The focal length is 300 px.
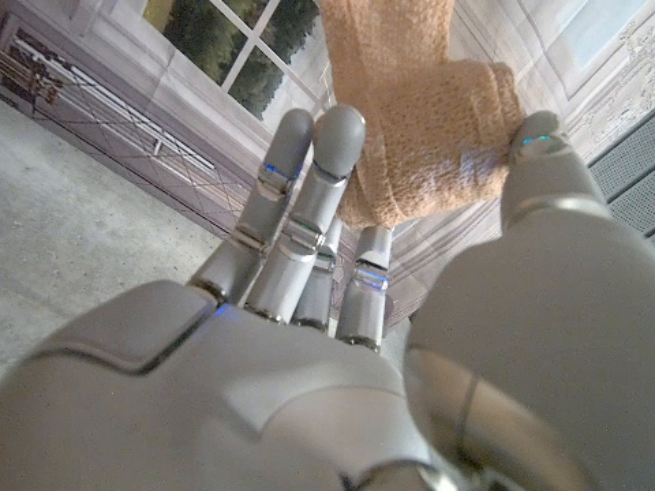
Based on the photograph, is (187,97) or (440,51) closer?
(440,51)

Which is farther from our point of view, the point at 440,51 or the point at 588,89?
the point at 588,89

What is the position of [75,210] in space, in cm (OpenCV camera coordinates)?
(-41.6, -5.2, 50.2)

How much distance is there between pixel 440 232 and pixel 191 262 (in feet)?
1.63

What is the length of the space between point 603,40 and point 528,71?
101 millimetres

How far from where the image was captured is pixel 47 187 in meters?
0.49

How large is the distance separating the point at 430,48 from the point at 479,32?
377 mm

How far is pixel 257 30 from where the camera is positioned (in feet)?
1.42

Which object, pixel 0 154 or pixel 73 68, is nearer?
pixel 73 68

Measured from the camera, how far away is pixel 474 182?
11.2 cm

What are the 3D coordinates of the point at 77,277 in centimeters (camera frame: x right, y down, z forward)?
(-35.9, 4.3, 43.3)

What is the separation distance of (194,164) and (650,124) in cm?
175.4

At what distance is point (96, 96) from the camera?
0.43 metres

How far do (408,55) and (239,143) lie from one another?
43.5 centimetres

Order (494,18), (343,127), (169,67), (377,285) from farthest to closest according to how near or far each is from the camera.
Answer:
(169,67)
(494,18)
(377,285)
(343,127)

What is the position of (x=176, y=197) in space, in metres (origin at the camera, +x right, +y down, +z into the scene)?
(-0.255, -0.075, 0.515)

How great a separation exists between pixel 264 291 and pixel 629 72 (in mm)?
624

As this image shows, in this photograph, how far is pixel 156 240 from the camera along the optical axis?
1.946 feet

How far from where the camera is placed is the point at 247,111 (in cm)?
48.4

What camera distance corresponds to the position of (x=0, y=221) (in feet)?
1.33

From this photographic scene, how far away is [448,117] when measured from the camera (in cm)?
10.9

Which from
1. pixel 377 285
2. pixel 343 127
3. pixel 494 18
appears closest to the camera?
pixel 343 127

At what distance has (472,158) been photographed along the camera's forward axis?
0.11 metres
